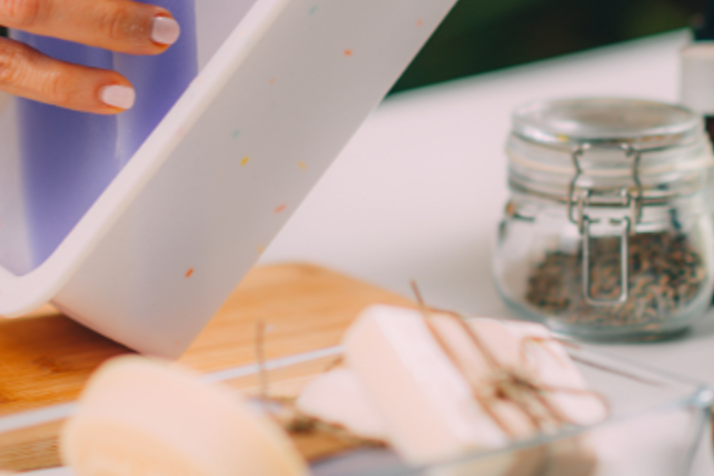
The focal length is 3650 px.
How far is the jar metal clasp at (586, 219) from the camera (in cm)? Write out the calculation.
Edges: (579, 145), (618, 307)
Physical size ~ 6.1 cm
Size in the image = sqrt((618 - 579)**2 + (307 - 145)**2) = 167 px
Depth = focal length * physical size / size in the image = 3650 * 6.1 / 167 = 133.3 cm
